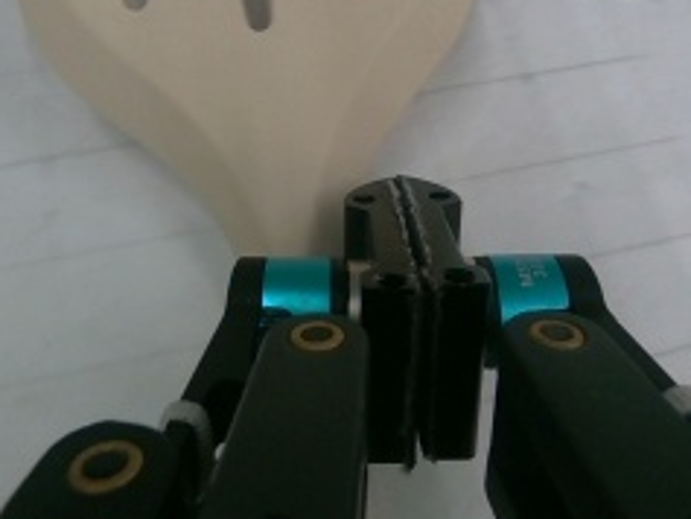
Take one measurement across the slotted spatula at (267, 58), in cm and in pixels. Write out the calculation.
True size ≈ 5.8 cm
Edge pixels: (48, 58), (441, 58)
Size in the image = 441 − 48 = 393 px
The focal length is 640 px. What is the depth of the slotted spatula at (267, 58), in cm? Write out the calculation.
Distance = focal length × true size ÷ size in the image = 640 × 5.8 ÷ 393 = 9.4 cm
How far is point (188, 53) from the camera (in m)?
0.09
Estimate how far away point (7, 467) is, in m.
0.09
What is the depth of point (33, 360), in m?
0.10
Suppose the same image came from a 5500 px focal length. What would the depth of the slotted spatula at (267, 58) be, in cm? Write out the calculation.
Distance = focal length × true size ÷ size in the image = 5500 × 5.8 ÷ 393 = 81.2 cm
